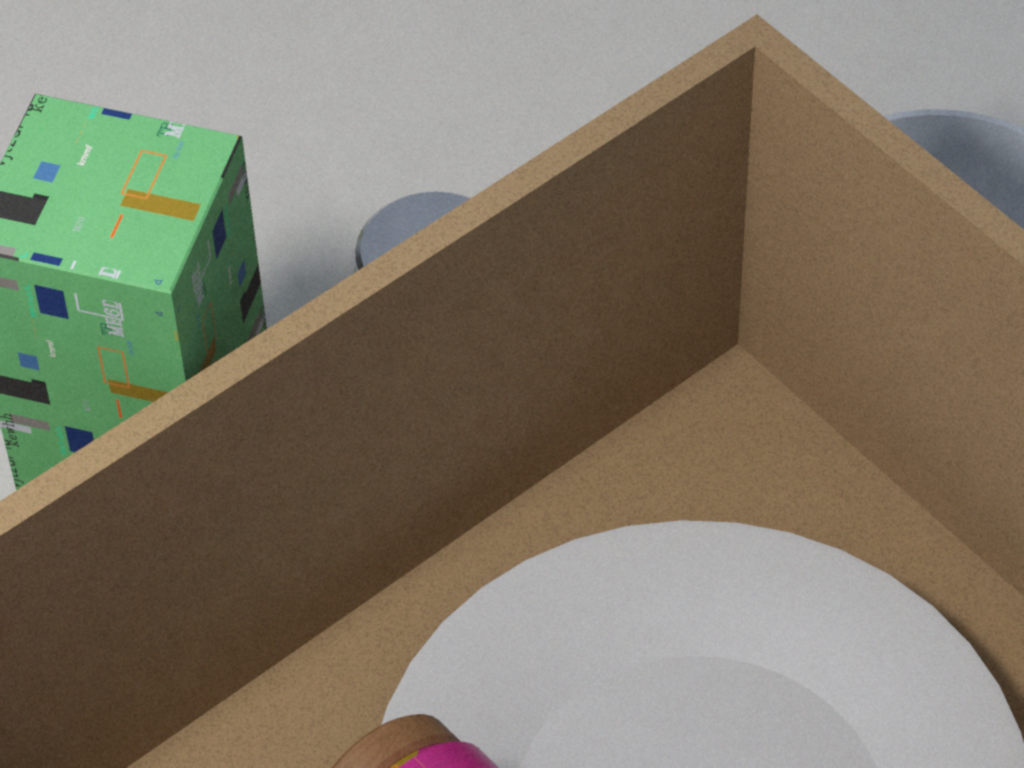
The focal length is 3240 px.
Estimate depth: the spot at x=634, y=358. Measure in mm.
Answer: 1205
What's the depth of the spot at x=176, y=289 in this frame (mm)?
Answer: 1016
Depth estimate for the spot at x=356, y=753, please. Measure in mm.
Answer: 1055
Find the depth of the spot at x=630, y=438. Measure in mm.
Answer: 1227
What's the distance to the spot at x=826, y=252 from the camera position (mm)?
Answer: 1159
depth from camera for the spot at x=89, y=395
Measure in mm.
Answer: 1070
How far back from the lens is the spot at x=753, y=89 (mm)?
Answer: 1138
